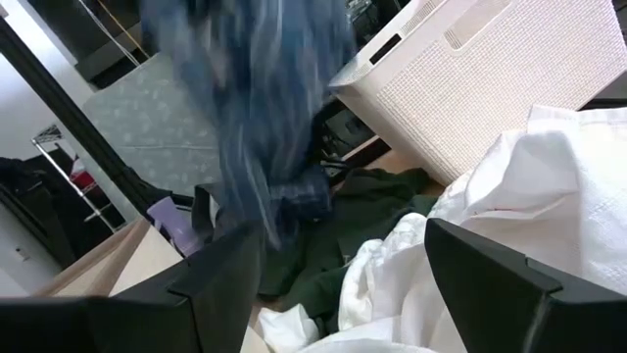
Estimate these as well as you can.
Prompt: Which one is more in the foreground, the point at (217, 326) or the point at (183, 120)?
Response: the point at (217, 326)

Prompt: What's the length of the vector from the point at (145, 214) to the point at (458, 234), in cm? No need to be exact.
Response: around 81 centimetres

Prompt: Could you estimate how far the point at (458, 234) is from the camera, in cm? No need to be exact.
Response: around 9 centimetres

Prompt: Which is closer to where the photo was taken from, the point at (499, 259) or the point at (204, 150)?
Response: the point at (499, 259)

